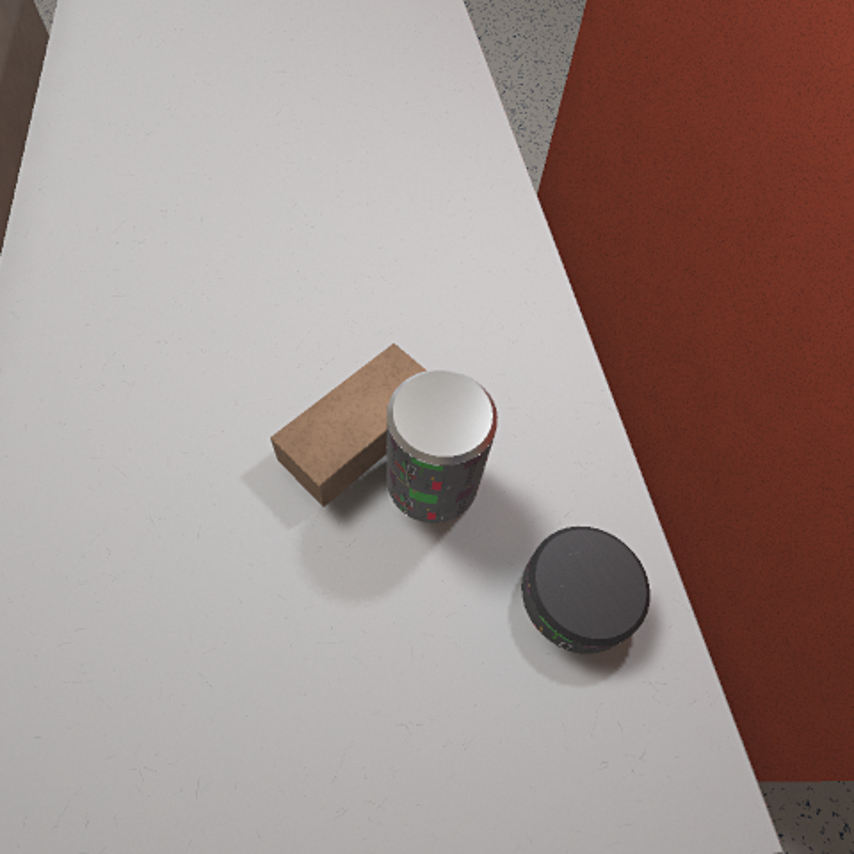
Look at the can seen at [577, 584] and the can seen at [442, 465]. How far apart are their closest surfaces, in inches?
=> 2.4
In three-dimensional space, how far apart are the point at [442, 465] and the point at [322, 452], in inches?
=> 4.5
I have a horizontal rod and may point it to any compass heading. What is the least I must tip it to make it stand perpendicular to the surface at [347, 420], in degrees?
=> 90
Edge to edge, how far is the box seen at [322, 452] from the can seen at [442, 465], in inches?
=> 0.3
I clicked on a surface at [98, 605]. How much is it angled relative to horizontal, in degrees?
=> 0
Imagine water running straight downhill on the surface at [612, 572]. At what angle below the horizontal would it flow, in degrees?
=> 0
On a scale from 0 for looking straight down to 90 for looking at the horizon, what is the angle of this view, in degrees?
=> 30
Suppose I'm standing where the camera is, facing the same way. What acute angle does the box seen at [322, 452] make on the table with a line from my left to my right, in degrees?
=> 45
